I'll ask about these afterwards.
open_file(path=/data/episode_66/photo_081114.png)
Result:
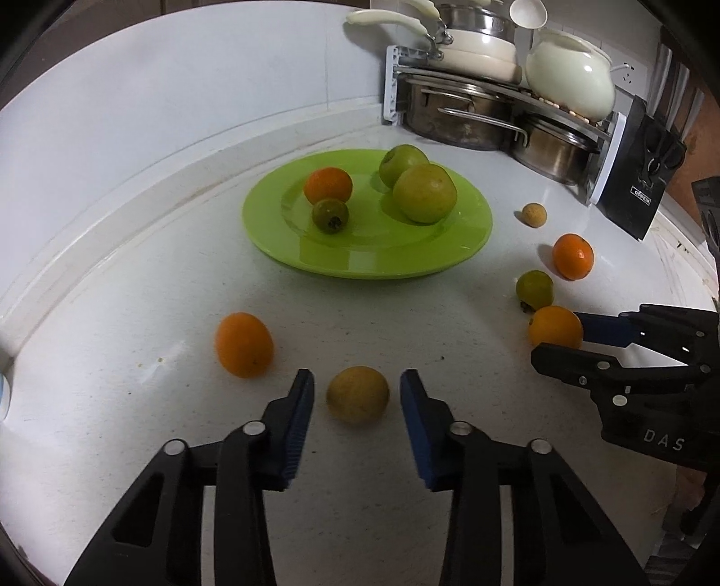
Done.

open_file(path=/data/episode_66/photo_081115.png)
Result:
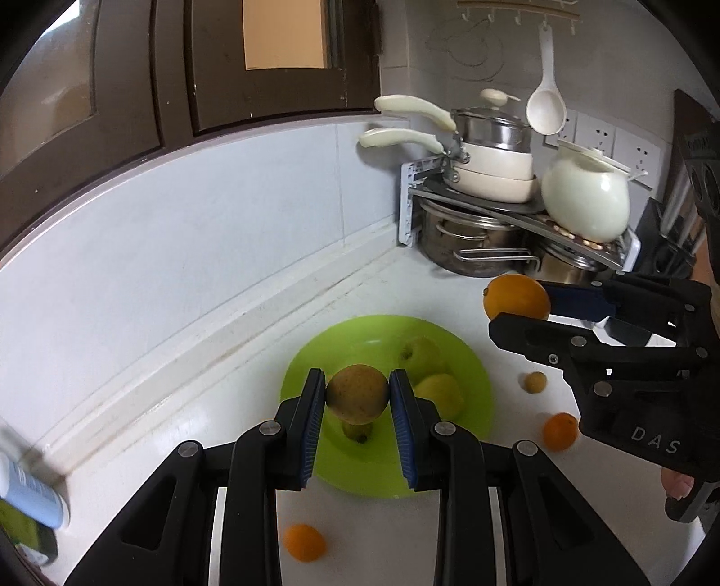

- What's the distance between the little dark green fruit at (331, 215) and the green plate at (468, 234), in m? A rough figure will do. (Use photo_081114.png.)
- ~0.11 meters
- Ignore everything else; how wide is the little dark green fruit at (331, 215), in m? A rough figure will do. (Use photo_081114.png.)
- ~0.03 meters
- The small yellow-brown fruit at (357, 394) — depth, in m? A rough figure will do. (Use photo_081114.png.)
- ~0.12 meters
